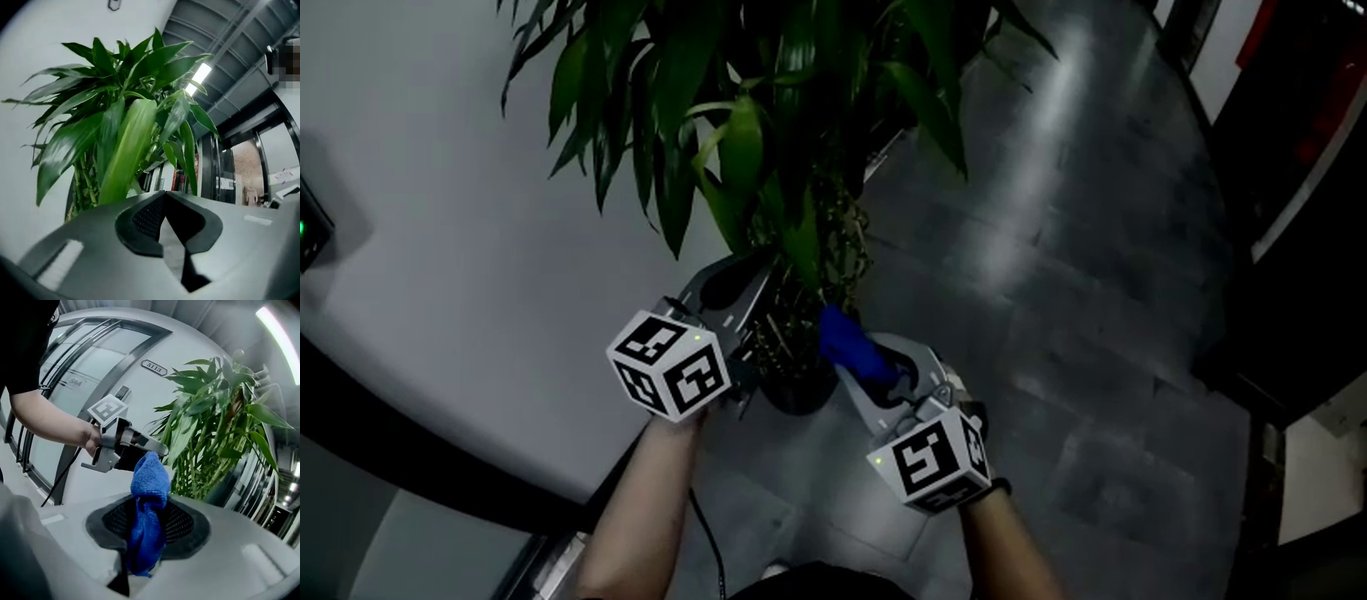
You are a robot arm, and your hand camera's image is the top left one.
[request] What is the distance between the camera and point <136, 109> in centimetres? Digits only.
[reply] 10.4
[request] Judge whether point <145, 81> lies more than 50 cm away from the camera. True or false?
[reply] false
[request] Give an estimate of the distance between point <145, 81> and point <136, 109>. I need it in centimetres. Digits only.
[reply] 29.2
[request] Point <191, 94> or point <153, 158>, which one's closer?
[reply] point <153, 158>
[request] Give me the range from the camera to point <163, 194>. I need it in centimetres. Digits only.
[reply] 9.6
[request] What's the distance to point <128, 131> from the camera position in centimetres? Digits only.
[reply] 9.5
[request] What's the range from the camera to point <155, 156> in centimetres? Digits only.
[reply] 31.9
